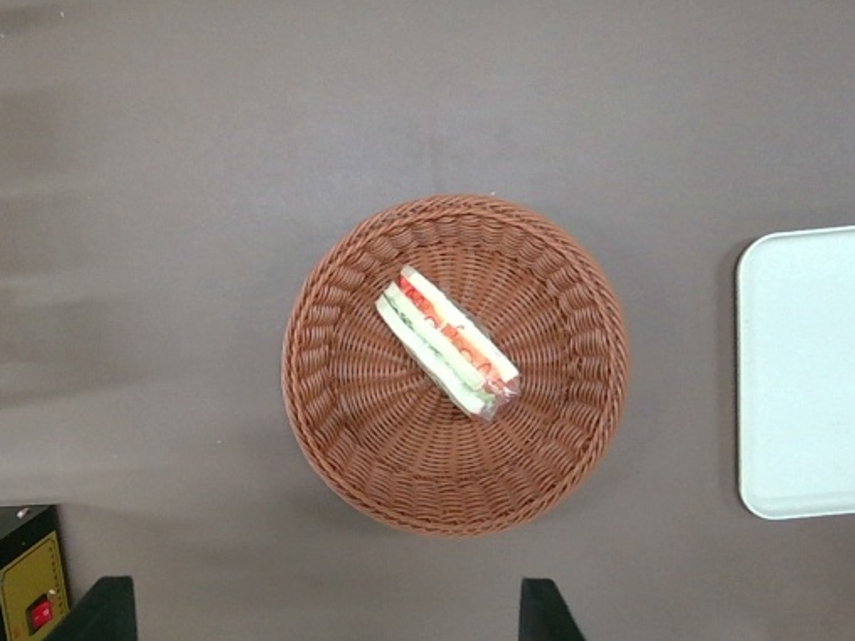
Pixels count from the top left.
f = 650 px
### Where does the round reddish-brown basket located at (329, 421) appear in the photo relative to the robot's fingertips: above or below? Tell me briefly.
In the photo, the round reddish-brown basket located at (329, 421) is above the robot's fingertips.

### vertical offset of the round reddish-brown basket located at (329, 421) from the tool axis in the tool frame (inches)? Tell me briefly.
Go 2.3 inches down.

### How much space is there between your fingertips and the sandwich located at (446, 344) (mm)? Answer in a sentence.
Measured from the fingertips, the sandwich located at (446, 344) is 358 millimetres away.

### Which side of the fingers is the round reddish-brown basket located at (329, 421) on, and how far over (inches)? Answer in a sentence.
For the fingers to line up with the round reddish-brown basket located at (329, 421), the hand should shift 1.3 inches to the left.

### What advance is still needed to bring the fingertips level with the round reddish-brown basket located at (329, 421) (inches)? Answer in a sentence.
Along the tool axis, the round reddish-brown basket located at (329, 421) sits beyond the tool tip by 16.8 inches.

